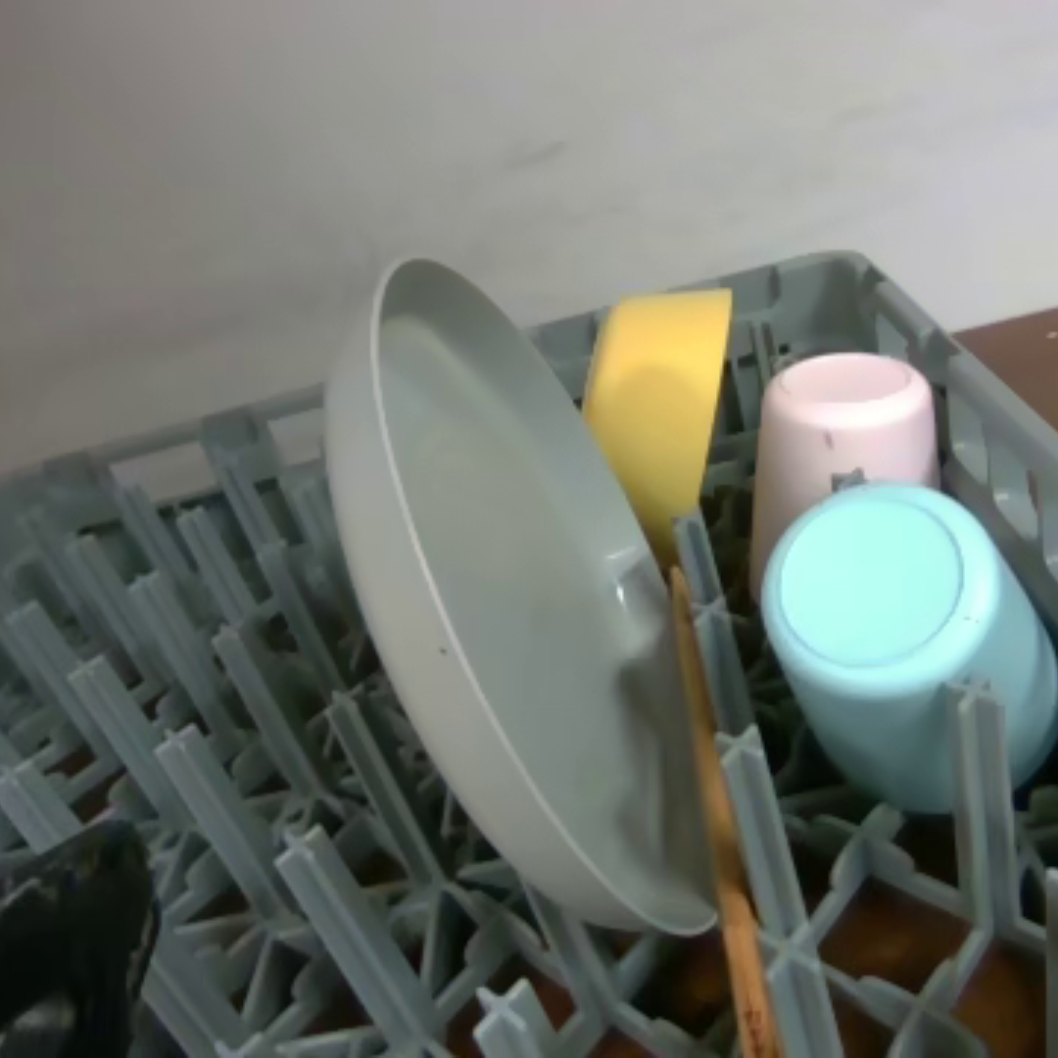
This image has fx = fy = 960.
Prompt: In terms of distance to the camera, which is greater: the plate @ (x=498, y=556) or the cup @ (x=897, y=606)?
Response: plate

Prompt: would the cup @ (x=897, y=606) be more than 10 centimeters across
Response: No.

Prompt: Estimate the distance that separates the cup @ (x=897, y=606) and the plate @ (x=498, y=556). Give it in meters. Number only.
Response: 0.118

